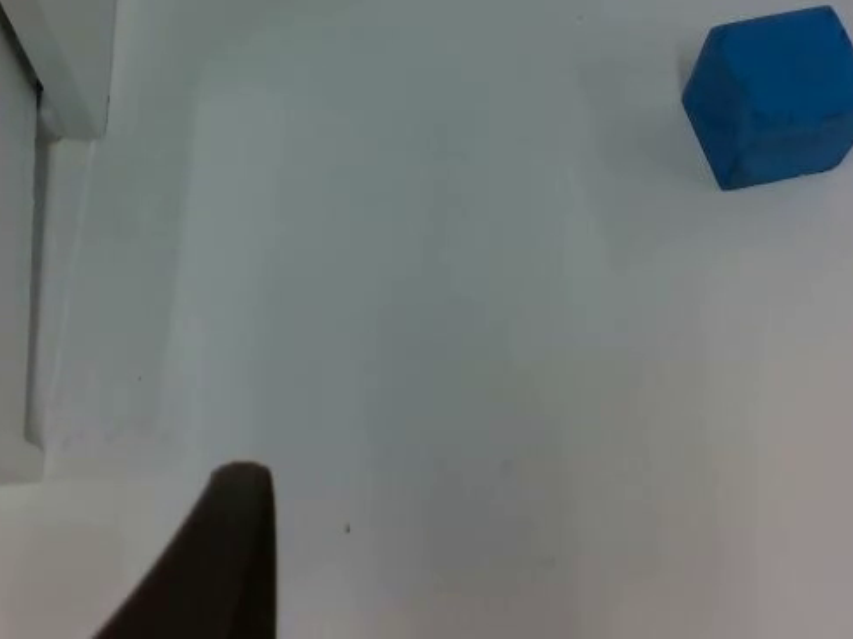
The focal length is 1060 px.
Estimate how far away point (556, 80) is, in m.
0.47
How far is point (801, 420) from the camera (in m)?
0.40
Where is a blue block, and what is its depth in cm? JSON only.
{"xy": [779, 96], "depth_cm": 40.4}
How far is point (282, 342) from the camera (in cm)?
42.5
